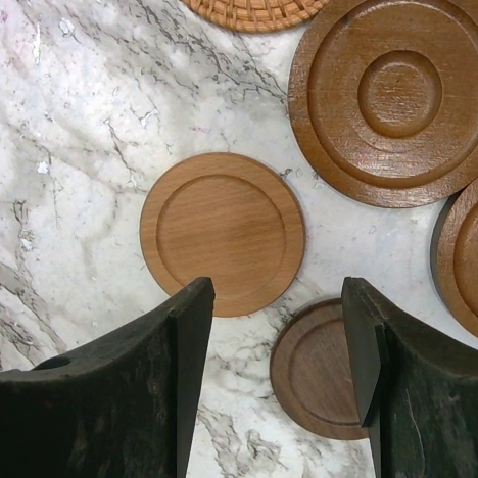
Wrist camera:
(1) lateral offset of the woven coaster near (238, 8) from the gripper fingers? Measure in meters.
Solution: 0.019 meters to the left
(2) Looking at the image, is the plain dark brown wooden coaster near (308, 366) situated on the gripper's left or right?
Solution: Right
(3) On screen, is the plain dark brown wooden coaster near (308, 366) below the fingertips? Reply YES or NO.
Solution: YES
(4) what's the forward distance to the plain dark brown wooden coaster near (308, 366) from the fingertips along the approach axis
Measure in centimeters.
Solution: 0.7 centimeters
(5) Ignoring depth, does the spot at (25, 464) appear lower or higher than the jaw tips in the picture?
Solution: Lower
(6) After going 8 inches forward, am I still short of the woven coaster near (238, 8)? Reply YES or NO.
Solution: NO
